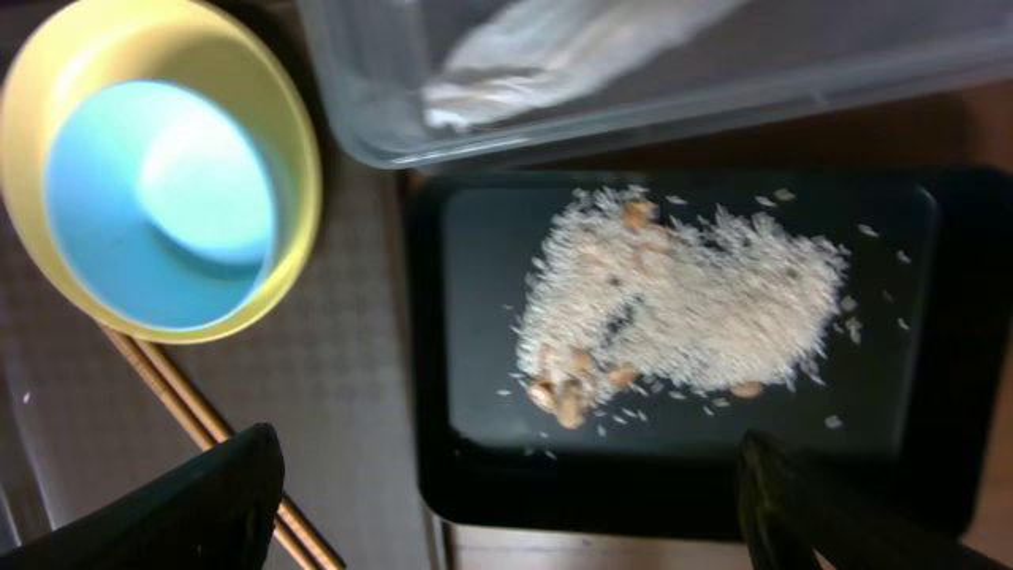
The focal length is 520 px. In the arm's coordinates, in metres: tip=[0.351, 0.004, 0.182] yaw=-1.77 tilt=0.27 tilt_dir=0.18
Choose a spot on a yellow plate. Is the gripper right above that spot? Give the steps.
Yellow plate: at (111, 41)
Going straight down, the gripper lands at: (540, 286)
Error right in the image ≈ -0.229 m
Error up in the image ≈ 0.130 m
Image right, in the arm's axes = (cos(yaw), sin(yaw)) = (cos(-1.77), sin(-1.77)) = (-0.198, -0.980)
Image up, in the arm's axes = (-sin(yaw), cos(yaw)) = (0.980, -0.198)
Move = error right × image right + error up × image up = -0.229 × (-0.198, -0.980) + 0.130 × (0.980, -0.198) = (0.173, 0.199) m
New position = tip + move = (0.351, 0.004) + (0.173, 0.199) = (0.524, 0.203) m
Distance to move = √(0.173² + 0.199²) = 0.264 m
Lined up (within 0.02 m)? 0.264 ≥ 0.02, so no
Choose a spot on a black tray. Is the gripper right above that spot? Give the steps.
Black tray: at (638, 482)
Going straight down, the gripper lands at: (540, 286)
Error right in the image ≈ 0.059 m
Error up in the image ≈ -0.116 m
Image right, in the arm's axes = (cos(yaw), sin(yaw)) = (cos(-1.77), sin(-1.77)) = (-0.198, -0.980)
Image up, in the arm's axes = (-sin(yaw), cos(yaw)) = (0.980, -0.198)
Move = error right × image right + error up × image up = 0.059 × (-0.198, -0.980) + (-0.116) × (0.980, -0.198) = (-0.125, -0.035) m
New position = tip + move = (0.351, 0.004) + (-0.125, -0.035) = (0.226, -0.031) m
Distance to move = √((-0.125)² + (-0.035)²) = 0.130 m
Lined up (within 0.02 m)? 0.130 ≥ 0.02, so no
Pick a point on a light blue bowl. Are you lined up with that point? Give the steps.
Light blue bowl: at (160, 197)
Going straight down, the gripper lands at: (540, 286)
Error right in the image ≈ -0.218 m
Error up in the image ≈ 0.049 m
Image right, in the arm's axes = (cos(yaw), sin(yaw)) = (cos(-1.77), sin(-1.77)) = (-0.198, -0.980)
Image up, in the arm's axes = (-sin(yaw), cos(yaw)) = (0.980, -0.198)
Move = error right × image right + error up × image up = -0.218 × (-0.198, -0.980) + 0.049 × (0.980, -0.198) = (0.091, 0.204) m
New position = tip + move = (0.351, 0.004) + (0.091, 0.204) = (0.442, 0.208) m
Distance to move = √(0.091² + 0.204²) = 0.223 m
Lined up (within 0.02 m)? 0.223 ≥ 0.02, so no
